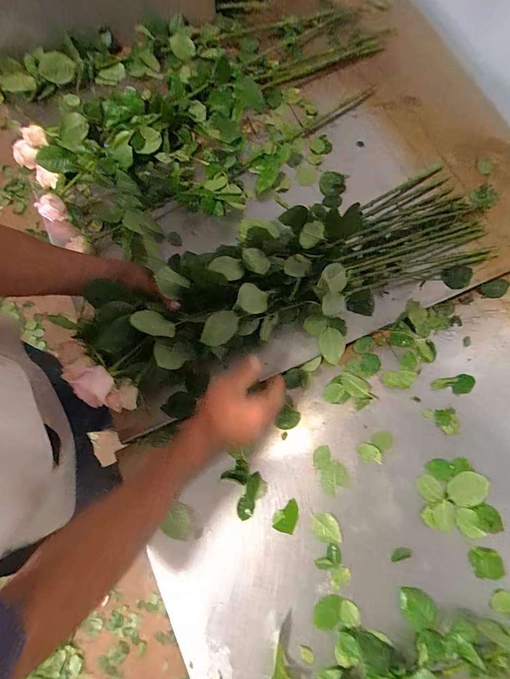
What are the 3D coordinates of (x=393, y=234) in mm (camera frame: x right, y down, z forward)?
(257, -196, 662)

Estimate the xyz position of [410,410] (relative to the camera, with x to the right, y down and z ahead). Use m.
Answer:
(0.265, 0.120, 0.606)

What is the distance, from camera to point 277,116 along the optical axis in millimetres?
701

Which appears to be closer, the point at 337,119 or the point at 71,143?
the point at 71,143

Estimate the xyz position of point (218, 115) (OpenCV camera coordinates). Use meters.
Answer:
(-0.069, -0.423, 0.672)

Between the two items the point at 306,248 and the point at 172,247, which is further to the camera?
the point at 172,247

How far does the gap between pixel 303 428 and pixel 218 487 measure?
164 mm

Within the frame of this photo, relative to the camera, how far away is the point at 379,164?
0.73m

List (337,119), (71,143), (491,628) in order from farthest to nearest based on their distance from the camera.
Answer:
1. (337,119)
2. (71,143)
3. (491,628)

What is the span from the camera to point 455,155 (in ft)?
2.39

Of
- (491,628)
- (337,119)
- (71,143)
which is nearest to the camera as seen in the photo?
(491,628)

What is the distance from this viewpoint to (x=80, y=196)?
25.66 inches

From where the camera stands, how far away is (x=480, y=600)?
528 millimetres

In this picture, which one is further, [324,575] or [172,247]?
[172,247]

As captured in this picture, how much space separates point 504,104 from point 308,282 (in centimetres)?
84.6

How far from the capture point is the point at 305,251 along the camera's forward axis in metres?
0.54

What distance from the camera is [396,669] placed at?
49.0 cm

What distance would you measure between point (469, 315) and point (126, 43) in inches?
32.41

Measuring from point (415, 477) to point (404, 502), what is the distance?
4.3 cm

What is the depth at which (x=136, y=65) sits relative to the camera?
676 millimetres

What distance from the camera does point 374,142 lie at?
0.71 metres

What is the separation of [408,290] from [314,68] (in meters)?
0.51

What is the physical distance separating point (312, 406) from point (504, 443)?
329 mm
